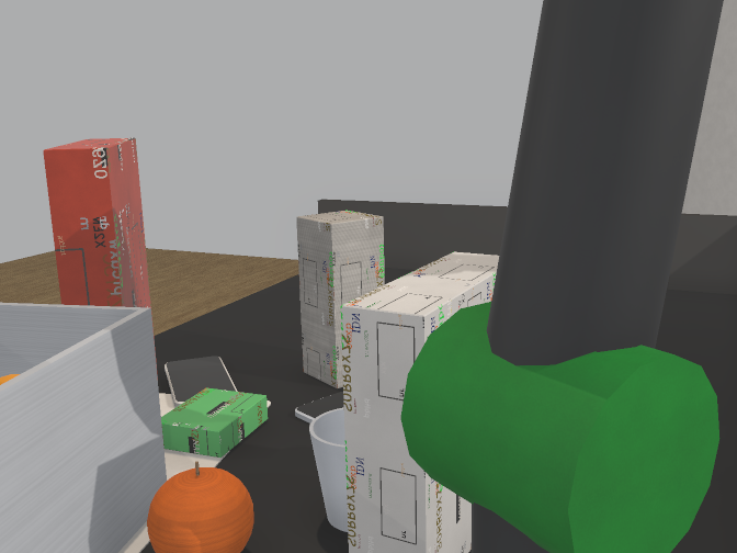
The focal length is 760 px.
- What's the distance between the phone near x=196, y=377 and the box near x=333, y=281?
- ~21.1 centimeters
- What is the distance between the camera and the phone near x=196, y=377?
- ~92.1 centimeters
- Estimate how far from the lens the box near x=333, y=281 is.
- ~87.0 centimeters
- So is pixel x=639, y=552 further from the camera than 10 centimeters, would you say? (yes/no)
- yes
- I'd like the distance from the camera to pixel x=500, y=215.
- ~141.1 centimeters
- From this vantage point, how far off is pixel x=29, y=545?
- ~47.8 centimeters
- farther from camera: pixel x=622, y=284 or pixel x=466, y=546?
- pixel x=466, y=546
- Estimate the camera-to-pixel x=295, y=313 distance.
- ~122.3 centimeters
